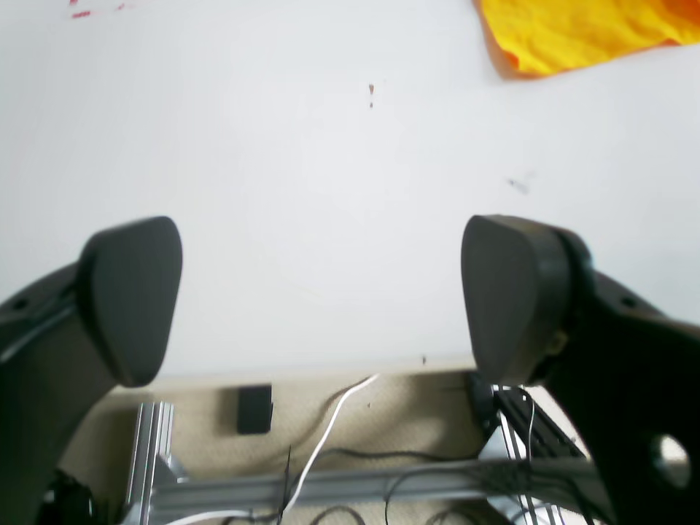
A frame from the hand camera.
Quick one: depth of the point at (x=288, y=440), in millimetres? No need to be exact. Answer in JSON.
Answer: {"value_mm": 928}
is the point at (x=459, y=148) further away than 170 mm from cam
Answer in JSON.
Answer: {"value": true}
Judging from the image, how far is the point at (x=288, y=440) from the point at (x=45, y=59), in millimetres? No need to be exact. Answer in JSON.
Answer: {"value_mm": 846}
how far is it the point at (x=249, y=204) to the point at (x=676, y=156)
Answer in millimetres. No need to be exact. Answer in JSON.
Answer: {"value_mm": 257}
